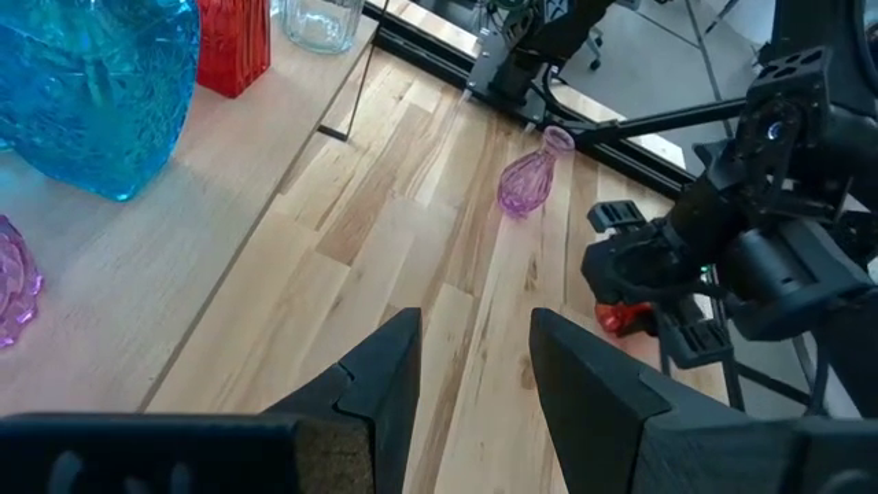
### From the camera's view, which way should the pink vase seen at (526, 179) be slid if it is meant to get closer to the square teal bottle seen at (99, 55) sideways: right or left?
Left.

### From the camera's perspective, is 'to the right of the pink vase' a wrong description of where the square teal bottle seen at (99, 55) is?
Yes.

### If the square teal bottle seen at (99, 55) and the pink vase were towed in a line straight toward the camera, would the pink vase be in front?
No.

